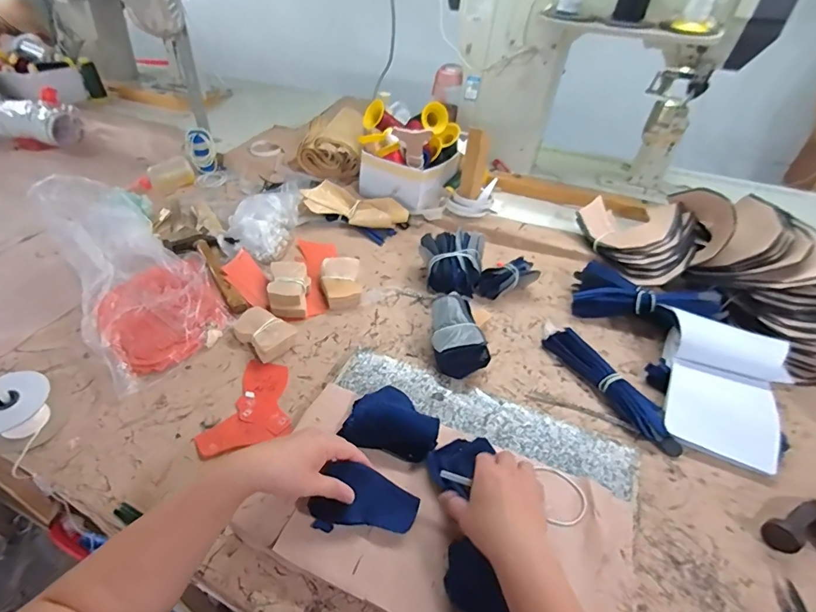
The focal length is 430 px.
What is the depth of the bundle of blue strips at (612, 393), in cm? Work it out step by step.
Edge pixels: (549, 334), (682, 452)
Actual size ~ 25.2 cm
Apparent size = sqrt((682 - 549)**2 + (452 - 334)**2) = 178 px
Depth = focal length * actual size / apparent size = 430 * 25.2 / 178 = 60.9 cm
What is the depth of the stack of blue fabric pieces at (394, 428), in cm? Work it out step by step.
Edge pixels: (353, 404), (434, 448)
Actual size ~ 11.7 cm
Apparent size = sqrt((434 - 353)**2 + (448 - 404)**2) = 92 px
Depth = focal length * actual size / apparent size = 430 * 11.7 / 92 = 54.7 cm
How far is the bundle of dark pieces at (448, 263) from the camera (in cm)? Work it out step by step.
Edge pixels: (460, 229), (460, 295)
Actual size ~ 11.6 cm
Apparent size = 295 - 229 = 66 px
Depth = focal length * actual size / apparent size = 430 * 11.6 / 66 = 75.6 cm
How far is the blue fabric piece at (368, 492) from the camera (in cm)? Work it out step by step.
Edge pixels: (308, 500), (419, 502)
Actual size ~ 12.0 cm
Apparent size = sqrt((419 - 308)**2 + (502 - 500)**2) = 111 px
Depth = focal length * actual size / apparent size = 430 * 12.0 / 111 = 46.5 cm
